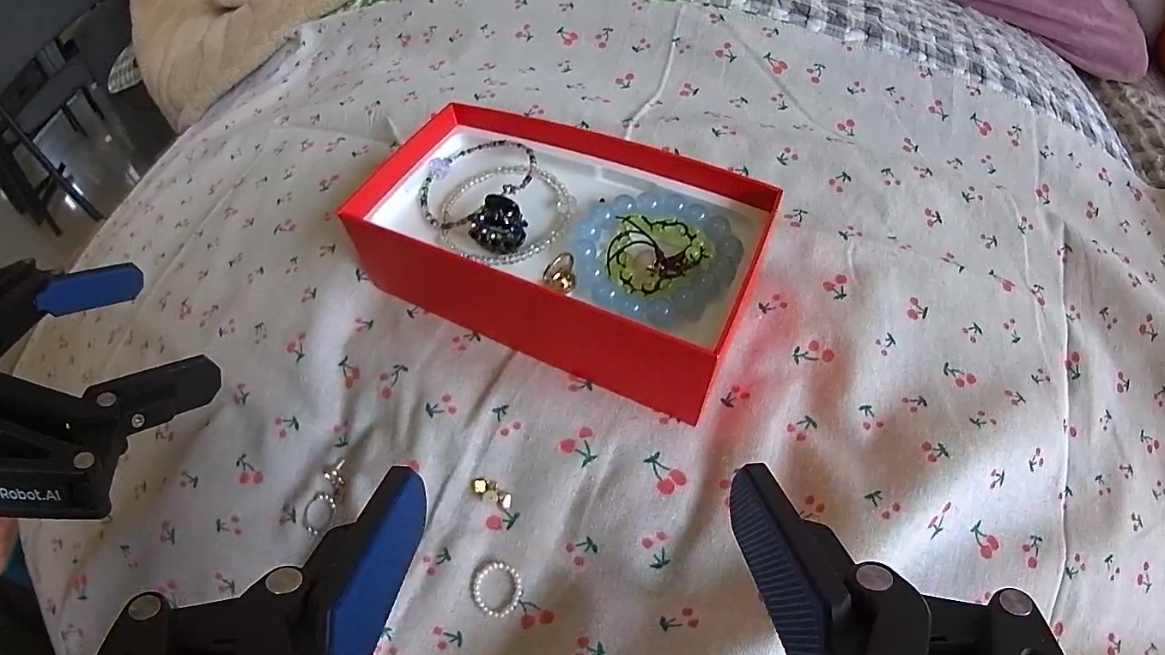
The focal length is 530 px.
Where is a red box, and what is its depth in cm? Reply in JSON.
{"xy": [660, 369], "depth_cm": 19.0}
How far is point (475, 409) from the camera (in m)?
0.22
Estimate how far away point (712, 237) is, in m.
0.21
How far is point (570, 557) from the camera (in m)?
0.19
